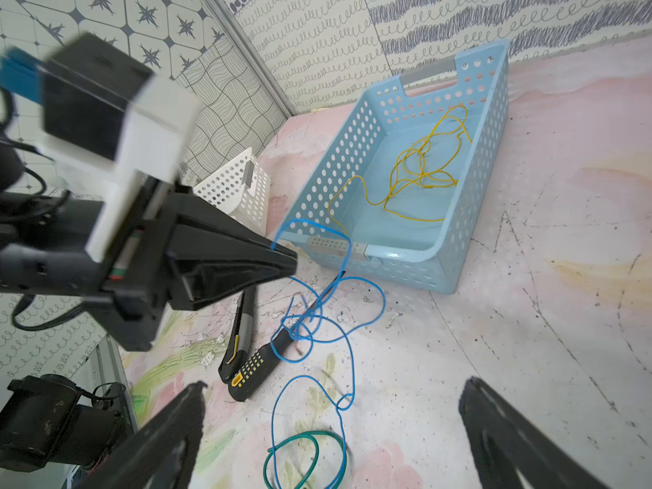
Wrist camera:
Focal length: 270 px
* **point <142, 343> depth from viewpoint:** 16.4 centimetres
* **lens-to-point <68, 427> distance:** 37.3 centimetres
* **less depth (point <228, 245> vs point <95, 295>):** point <95, 295>
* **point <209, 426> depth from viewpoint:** 34.3 centimetres
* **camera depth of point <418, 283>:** 27.4 centimetres
